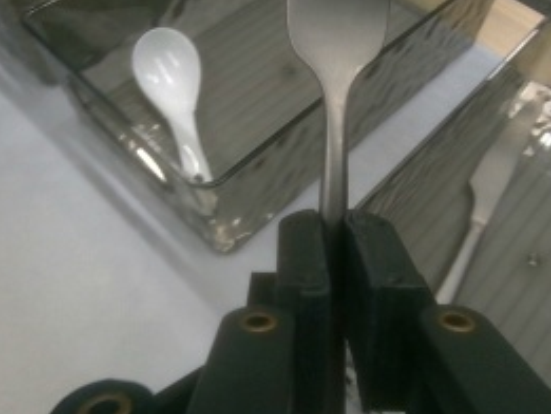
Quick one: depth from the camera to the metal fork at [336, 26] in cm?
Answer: 12.0
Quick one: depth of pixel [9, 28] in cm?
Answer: 28.0
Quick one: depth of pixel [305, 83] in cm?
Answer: 32.1
